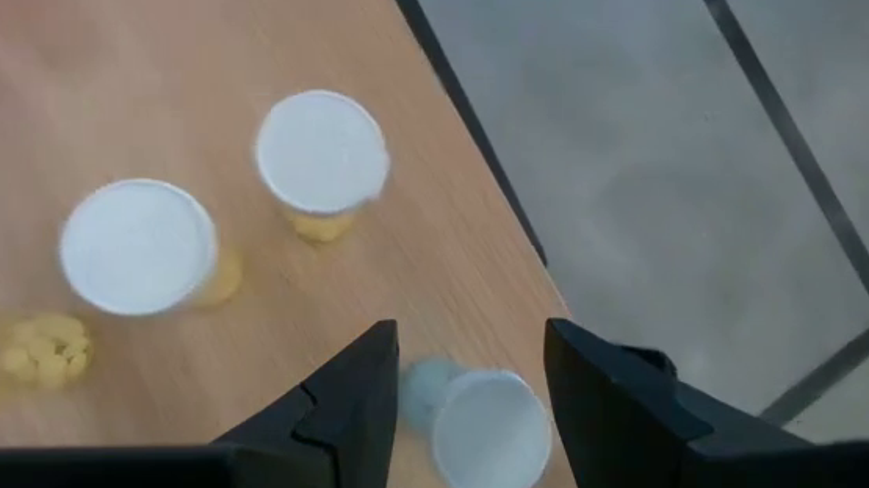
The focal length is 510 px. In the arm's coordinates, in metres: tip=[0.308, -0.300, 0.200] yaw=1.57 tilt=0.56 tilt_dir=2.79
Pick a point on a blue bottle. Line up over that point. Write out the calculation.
Blue bottle: pixel (484, 434)
Spot straight below the gripper: (427, 338)
Error right in the image ≈ 0.001 m
Error up in the image ≈ -0.020 m
Image right, in the arm's axes = (cos(yaw), sin(yaw)) = (cos(1.57), sin(1.57)) = (0.001, 1.000)
Image up, in the arm's axes = (-sin(yaw), cos(yaw)) = (-1.000, 0.001)
Move = error right × image right + error up × image up = 0.001 × (0.001, 1.000) + (-0.020) × (-1.000, 0.001) = (0.020, 0.001) m
New position = tip + move = (0.308, -0.300) + (0.020, 0.001) = (0.328, -0.299) m
Distance to move = √(0.020² + 0.001²) = 0.02002 m
Lined up before the move (within 0.02 m)? 0.02002 ≥ 0.02, so no
